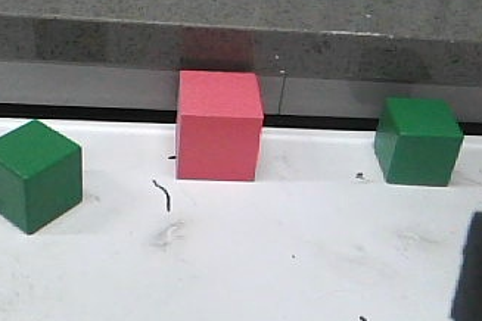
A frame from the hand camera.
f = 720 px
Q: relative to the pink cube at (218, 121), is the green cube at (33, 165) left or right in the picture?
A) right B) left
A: B
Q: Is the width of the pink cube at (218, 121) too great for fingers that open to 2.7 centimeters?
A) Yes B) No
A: A
